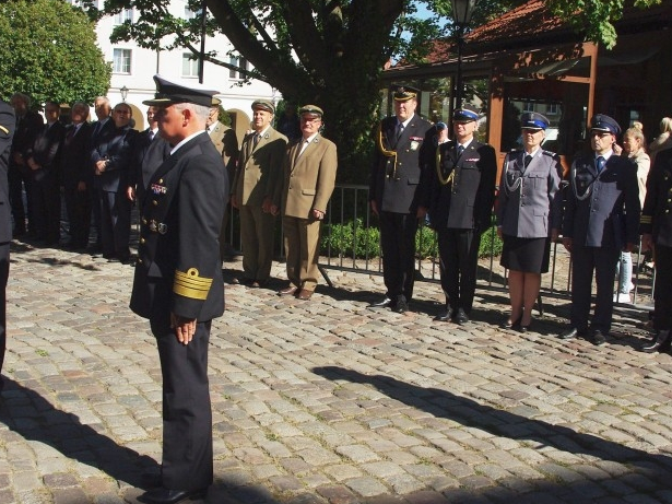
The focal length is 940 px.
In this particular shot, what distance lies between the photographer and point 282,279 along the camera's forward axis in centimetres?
1082

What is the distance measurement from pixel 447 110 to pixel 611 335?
11.7 meters

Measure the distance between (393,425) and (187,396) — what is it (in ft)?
5.62

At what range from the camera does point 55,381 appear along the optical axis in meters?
6.34

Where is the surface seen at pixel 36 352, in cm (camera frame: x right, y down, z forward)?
(-227, 76, 707)

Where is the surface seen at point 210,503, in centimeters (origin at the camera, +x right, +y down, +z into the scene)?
(-60, 119, 449)

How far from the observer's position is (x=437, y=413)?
236 inches

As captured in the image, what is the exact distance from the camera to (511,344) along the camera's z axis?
809 cm

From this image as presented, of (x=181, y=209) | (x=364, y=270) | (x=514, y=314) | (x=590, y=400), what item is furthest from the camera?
(x=364, y=270)

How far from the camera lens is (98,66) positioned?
178ft

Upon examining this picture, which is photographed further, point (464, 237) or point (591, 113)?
point (591, 113)

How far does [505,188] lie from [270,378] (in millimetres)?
3191

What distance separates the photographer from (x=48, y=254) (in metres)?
12.2

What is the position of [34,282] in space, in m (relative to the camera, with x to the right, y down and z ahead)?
(-3.26, 0.33, 10.08)

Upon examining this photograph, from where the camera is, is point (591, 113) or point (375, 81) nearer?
point (375, 81)

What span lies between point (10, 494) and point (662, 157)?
596 centimetres

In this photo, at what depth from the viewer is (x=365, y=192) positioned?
38.3ft

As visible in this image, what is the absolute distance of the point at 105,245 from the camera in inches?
470

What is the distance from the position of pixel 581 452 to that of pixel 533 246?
3311 mm

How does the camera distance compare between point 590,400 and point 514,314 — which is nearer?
point 590,400

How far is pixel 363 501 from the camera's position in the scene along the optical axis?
4.57m

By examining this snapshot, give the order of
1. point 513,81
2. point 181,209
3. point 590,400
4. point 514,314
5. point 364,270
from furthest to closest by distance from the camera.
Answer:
point 513,81 → point 364,270 → point 514,314 → point 590,400 → point 181,209

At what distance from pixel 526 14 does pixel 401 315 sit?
16.5m
